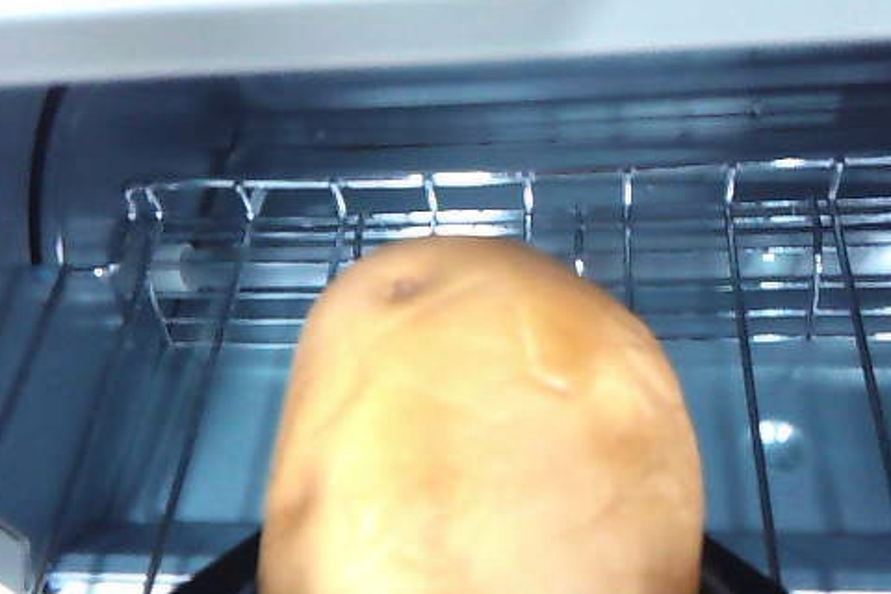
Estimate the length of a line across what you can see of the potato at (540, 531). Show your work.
True size ≈ 5.2 cm
Endpoints: (264, 531), (702, 531)
Size in pixels = 702 − 264 = 438 px
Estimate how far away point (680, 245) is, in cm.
25.9
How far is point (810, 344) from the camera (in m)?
0.240
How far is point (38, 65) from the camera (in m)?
0.064
